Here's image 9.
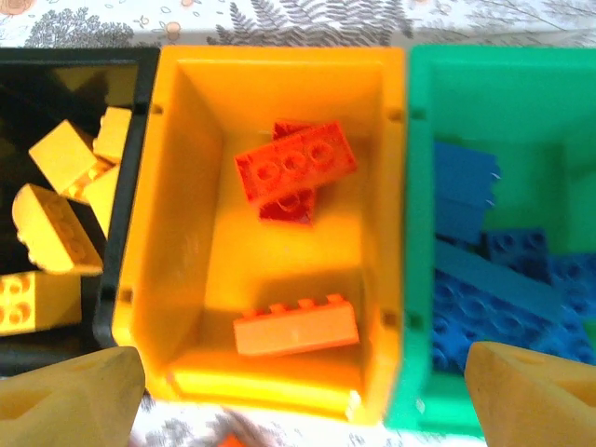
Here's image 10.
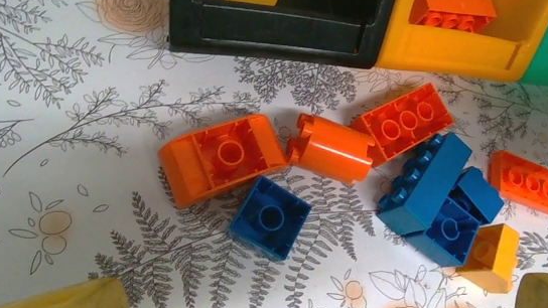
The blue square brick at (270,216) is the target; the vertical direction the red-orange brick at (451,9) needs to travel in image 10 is down.
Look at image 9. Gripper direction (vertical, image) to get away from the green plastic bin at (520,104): down.
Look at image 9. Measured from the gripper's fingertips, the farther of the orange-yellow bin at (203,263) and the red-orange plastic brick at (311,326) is the orange-yellow bin.
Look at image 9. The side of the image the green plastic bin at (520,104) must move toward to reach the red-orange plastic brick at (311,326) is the left.
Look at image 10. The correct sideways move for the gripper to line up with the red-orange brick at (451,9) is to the right.
